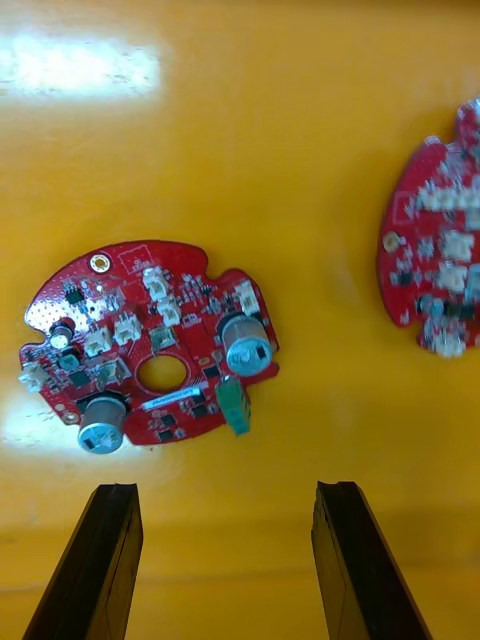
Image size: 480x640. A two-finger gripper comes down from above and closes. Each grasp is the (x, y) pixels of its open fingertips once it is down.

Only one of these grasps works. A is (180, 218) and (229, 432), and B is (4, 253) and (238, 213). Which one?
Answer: A

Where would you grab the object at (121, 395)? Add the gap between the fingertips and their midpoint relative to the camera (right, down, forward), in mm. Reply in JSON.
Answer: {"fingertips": [[78, 224], [141, 439]], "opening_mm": 89, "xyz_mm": [-44, 12, 146]}

